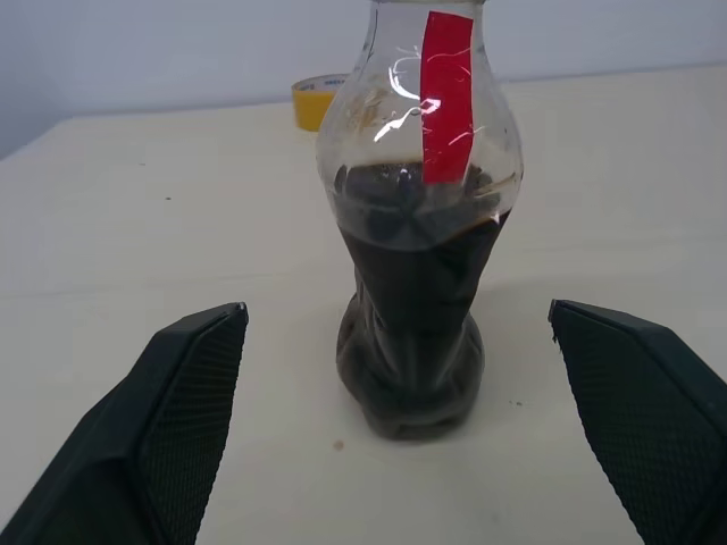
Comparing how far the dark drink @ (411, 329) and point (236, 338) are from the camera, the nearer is point (236, 338).
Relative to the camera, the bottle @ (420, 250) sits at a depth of 10.6 cm.
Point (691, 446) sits 6.2 cm from the camera.
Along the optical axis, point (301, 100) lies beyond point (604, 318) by 39.1 cm.
